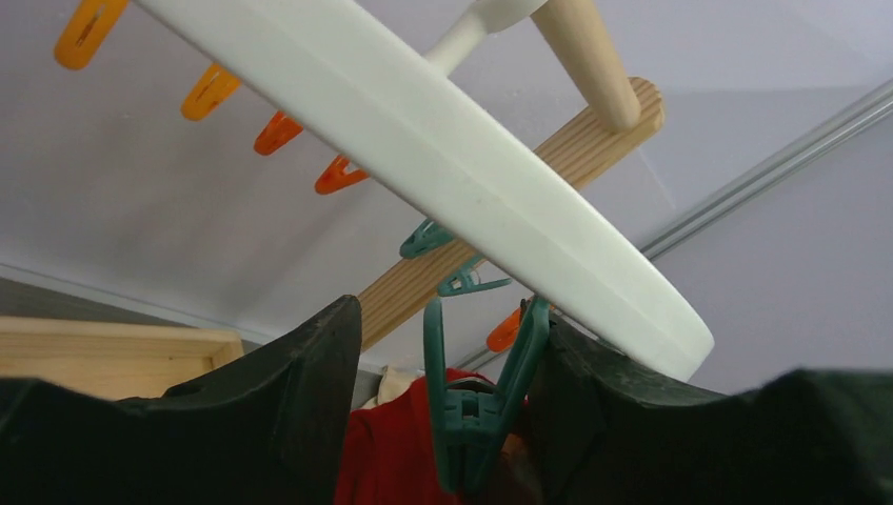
(1) What is the depth gap between the gripper fingertips and the orange clip seen at 218,83, along the approach direction only, in mm? Number only.
Solution: 305
(2) Give me the side offset to the teal clip seen at 475,410, measured from the fingertips. Measure in mm.
Solution: 11 to the right
